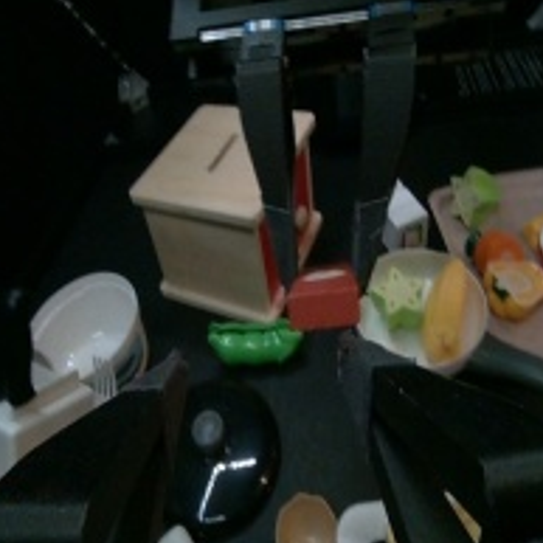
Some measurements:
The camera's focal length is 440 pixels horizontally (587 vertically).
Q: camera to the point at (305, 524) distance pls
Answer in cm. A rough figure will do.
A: 35 centimeters
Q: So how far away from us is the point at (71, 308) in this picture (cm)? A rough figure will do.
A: 54 centimeters
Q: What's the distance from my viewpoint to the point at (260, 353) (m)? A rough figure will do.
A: 0.47 meters
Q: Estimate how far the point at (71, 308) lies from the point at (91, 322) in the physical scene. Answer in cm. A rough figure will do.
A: 3 centimeters
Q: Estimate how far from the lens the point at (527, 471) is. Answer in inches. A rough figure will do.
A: 3 inches
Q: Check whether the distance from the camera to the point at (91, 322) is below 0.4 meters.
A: No
